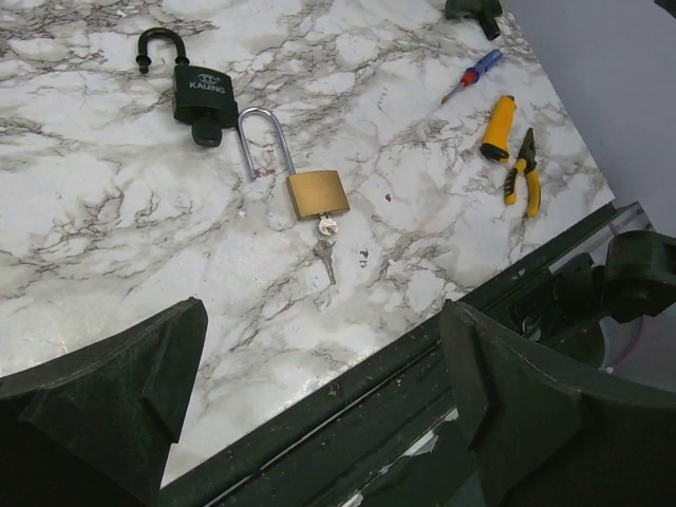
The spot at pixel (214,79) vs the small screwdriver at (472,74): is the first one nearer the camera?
yes
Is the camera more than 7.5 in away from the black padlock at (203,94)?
yes
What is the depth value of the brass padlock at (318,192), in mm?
414 mm
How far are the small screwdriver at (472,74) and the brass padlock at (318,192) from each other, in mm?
331 mm
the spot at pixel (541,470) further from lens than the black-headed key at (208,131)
no
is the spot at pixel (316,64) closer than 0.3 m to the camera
no
